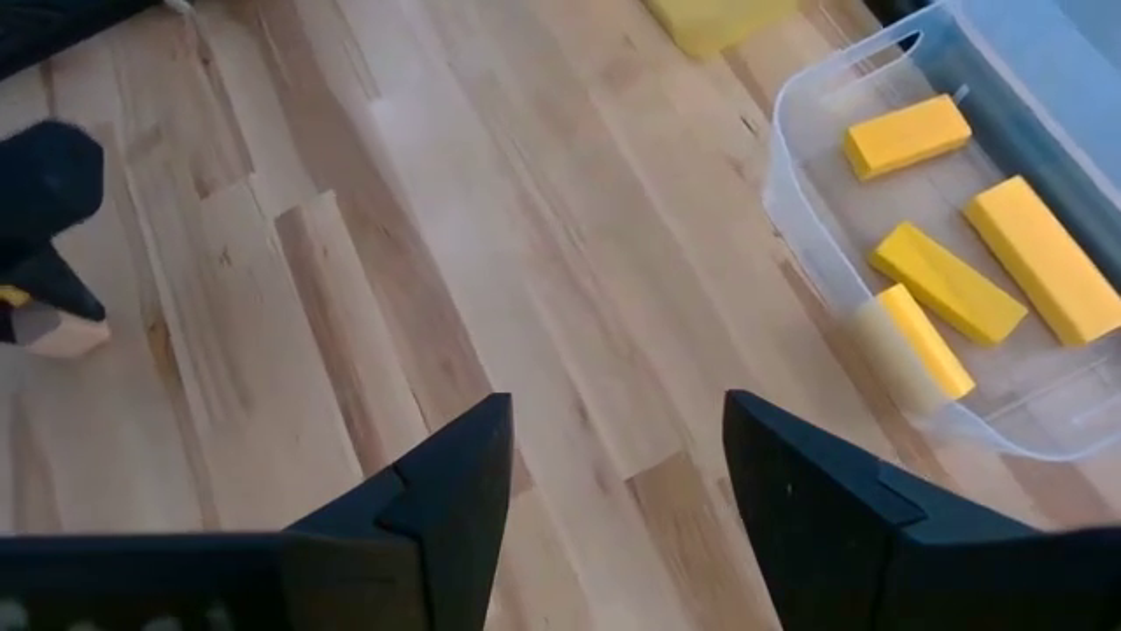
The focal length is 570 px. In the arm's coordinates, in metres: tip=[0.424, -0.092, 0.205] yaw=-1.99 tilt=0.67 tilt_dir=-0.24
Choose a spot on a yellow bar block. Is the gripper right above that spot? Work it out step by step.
Yellow bar block: pixel (1069, 290)
Spot straight below the gripper: (646, 464)
Gap right in the picture ≈ 0.217 m
Gap up in the picture ≈ 0.083 m
Picture right, in the arm's axes = (cos(yaw), sin(yaw)) = (cos(-1.99), sin(-1.99)) = (-0.407, -0.913)
Picture up, in the arm's axes = (-sin(yaw), cos(yaw)) = (0.913, -0.407)
Move = gap right · picture right + gap up · picture up = 0.217 · (-0.407, -0.913) + 0.083 · (0.913, -0.407) = (-0.013, -0.232) m
New position = tip + move = (0.424, -0.092) + (-0.013, -0.232) = (0.411, -0.324) m
Distance to move = √((-0.013)² + (-0.232)²) = 0.232 m
Lined up (within 0.02 m)? 0.232 ≥ 0.02, so no
